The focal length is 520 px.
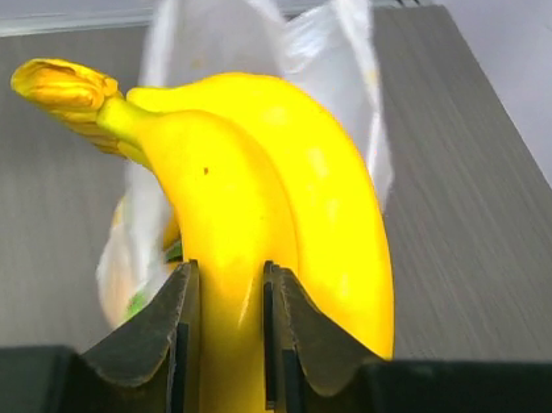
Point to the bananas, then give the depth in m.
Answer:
[274, 217], 0.160 m

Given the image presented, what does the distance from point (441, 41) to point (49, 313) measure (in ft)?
2.058

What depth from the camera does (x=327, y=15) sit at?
12.31 inches

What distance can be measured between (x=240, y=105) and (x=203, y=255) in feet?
0.196

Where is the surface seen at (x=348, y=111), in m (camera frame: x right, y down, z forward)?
(0.047, -0.062, 0.341)

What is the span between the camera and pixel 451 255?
591 millimetres

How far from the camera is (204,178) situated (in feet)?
0.532

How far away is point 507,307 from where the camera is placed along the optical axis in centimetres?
58.0

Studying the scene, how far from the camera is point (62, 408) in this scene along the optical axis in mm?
31

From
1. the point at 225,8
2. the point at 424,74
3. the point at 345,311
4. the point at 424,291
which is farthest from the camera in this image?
the point at 424,74

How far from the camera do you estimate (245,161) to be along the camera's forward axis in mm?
166

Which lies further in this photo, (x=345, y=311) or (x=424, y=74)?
(x=424, y=74)

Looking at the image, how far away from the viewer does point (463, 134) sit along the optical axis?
2.228 feet

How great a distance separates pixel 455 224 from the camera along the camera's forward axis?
611mm

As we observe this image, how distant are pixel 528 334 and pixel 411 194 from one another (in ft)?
0.652

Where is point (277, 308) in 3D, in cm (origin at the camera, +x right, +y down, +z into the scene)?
(0.0, 2.2, 11.0)

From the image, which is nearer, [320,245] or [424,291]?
[320,245]

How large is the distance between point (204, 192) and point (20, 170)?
419 mm
